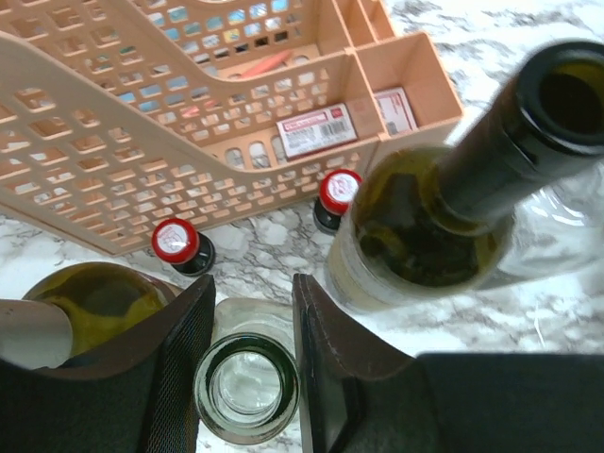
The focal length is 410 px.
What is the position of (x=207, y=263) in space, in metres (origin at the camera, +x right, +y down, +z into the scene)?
(-0.085, 0.033, 0.357)

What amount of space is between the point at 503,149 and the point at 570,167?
0.048 feet

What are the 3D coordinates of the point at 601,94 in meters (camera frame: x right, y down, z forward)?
(0.068, -0.030, 0.097)

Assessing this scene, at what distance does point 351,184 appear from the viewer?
1.044 ft

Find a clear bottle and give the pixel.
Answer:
(245,399)

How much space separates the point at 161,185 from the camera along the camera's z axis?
270 millimetres

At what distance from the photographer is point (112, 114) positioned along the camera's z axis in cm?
18.5

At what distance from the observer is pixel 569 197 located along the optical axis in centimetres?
22.5

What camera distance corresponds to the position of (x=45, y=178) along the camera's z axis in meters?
0.216

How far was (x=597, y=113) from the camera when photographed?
0.318ft

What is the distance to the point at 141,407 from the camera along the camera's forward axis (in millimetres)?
61

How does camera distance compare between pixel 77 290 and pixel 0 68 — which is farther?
pixel 77 290

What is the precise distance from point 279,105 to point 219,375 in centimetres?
31.2

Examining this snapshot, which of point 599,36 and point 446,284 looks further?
point 599,36

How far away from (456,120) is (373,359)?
0.935 feet

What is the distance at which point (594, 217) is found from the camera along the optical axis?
9.36 inches

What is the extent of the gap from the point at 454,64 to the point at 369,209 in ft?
1.057

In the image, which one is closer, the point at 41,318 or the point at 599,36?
the point at 41,318
